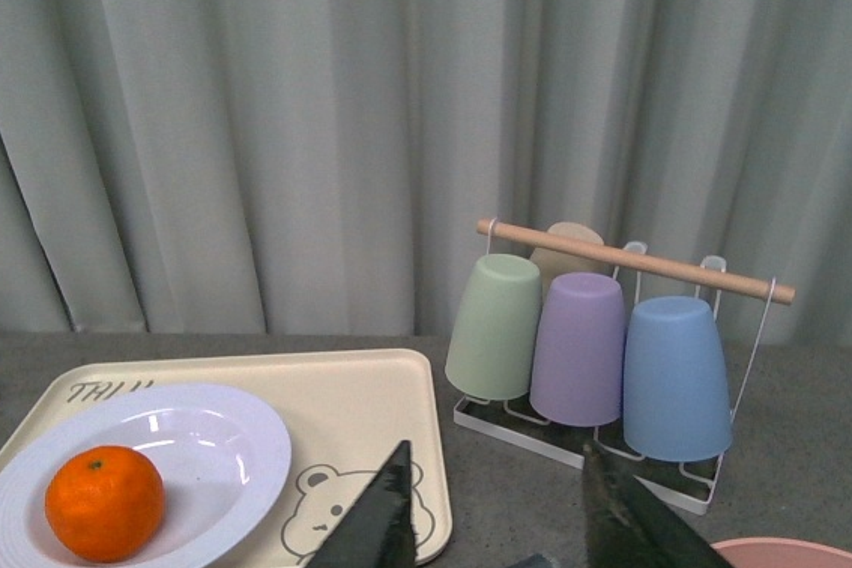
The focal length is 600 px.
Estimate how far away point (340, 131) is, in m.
0.572
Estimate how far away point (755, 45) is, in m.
0.555
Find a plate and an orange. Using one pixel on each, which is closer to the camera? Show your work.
Plate: at (217, 442), depth: about 52.1 cm
Orange: at (107, 493), depth: about 39.6 cm
Compare the depths: 39.6 < 52.1
Closer: orange
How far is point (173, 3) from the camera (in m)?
0.516
